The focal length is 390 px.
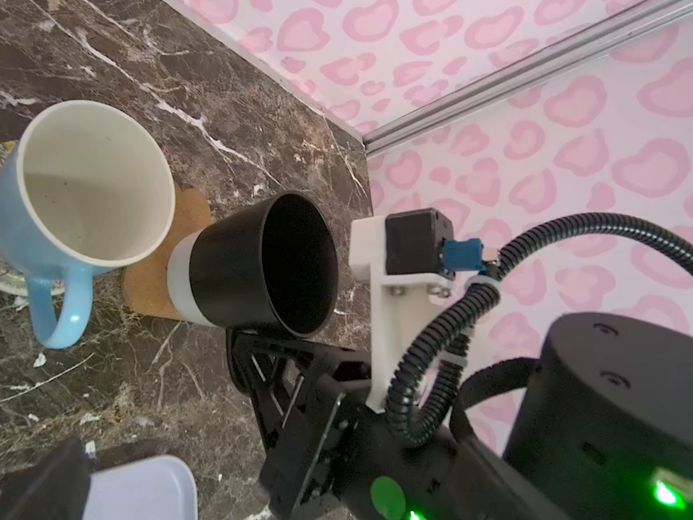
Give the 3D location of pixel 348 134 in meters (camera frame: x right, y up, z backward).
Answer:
(-0.003, 0.208, -0.686)

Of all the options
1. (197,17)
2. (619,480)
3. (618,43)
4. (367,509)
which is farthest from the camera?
(618,43)

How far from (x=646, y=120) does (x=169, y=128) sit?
612mm

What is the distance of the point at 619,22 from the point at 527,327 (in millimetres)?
405

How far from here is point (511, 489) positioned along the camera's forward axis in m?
0.084

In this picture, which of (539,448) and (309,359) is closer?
(539,448)

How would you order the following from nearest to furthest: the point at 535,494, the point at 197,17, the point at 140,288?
the point at 535,494
the point at 140,288
the point at 197,17

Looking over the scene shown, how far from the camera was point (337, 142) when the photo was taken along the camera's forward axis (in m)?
0.642

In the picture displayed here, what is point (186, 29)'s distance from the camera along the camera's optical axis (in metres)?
0.394

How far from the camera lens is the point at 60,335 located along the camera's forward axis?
16.4cm

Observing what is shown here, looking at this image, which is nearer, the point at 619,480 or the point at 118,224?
the point at 619,480

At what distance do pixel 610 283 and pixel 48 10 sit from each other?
0.703 metres

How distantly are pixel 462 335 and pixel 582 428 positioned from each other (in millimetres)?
80

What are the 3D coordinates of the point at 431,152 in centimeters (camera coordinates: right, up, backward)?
(14.7, 18.5, -74.5)

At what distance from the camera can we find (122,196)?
8.97 inches

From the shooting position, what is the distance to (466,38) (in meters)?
0.586

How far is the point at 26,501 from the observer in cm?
6.4

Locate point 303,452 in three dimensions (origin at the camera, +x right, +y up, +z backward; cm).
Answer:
(-2.0, -7.8, -17.1)

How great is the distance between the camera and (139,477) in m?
0.266

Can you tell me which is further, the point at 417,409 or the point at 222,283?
the point at 222,283

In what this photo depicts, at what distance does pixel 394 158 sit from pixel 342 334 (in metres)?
0.380

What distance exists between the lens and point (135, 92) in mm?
323

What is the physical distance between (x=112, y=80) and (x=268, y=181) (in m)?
0.205
